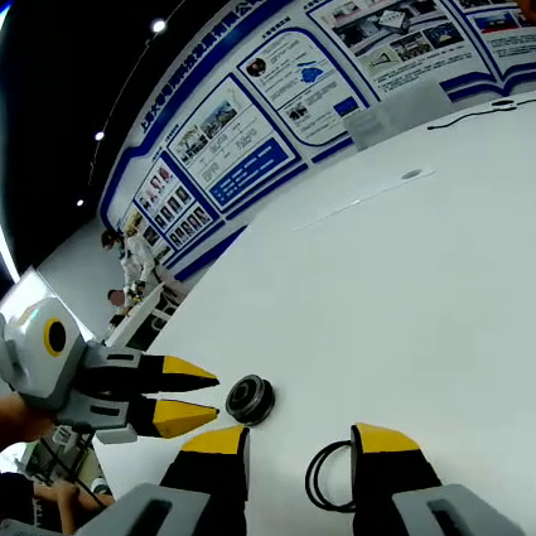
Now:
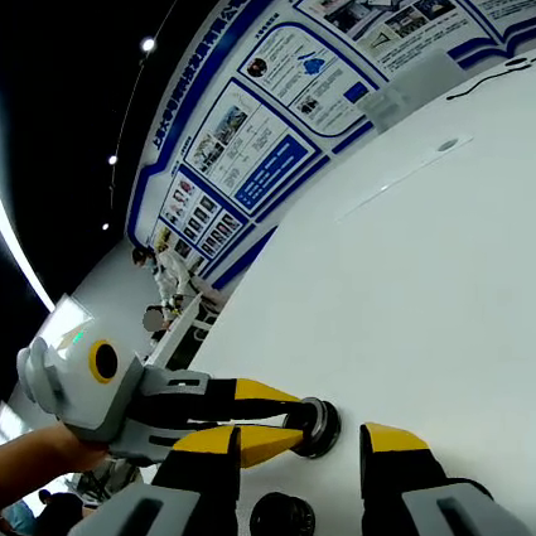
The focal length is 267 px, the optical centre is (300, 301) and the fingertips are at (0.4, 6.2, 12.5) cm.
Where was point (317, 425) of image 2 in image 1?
[254, 398]
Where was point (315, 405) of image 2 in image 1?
[256, 381]
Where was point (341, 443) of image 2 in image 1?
[273, 418]
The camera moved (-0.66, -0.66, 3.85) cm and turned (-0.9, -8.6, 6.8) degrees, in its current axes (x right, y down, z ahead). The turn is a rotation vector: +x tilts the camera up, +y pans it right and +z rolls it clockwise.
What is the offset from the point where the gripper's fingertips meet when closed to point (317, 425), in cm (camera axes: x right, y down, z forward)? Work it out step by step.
In image 1: (254, 398)
Lens distortion: too large to triangulate
Depth ~ 15.8 cm
Right of the camera ~ 1.1 cm
Down from the camera ~ 7.9 cm
From the fingertips = (right, down, depth) - fingertips = (1.1, 7.9, 15.8) - (0.4, 6.2, 12.5) = (0.7, 1.7, 3.3) cm
Between the fingers? no
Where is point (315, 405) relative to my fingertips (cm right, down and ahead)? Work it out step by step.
In image 1: (256, 381)
Lens distortion: small
Without the rotation = (256, 381) rotated by (0.9, 8.6, -6.8) degrees = (306, 378)
Parallax in y = 378 - 405 = -27 px
Pixels from centre = 378 - 301 = 77 px
Depth = (focal length * move down - pixels from centre * move ahead) / parallax = (267 * (-0.66) - 77 * 3.85) / (-27) = (-176.22 - 296.45) / (-27) = -472.67 / (-27) = 17.5 cm
Right of the camera ~ 1.1 cm
Down from the camera ~ 7.2 cm
From the fingertips = (right, down, depth) - fingertips = (1.1, 7.2, 17.5) - (0.4, 6.2, 12.5) = (0.7, 1.0, 5.0) cm
Between the fingers? no
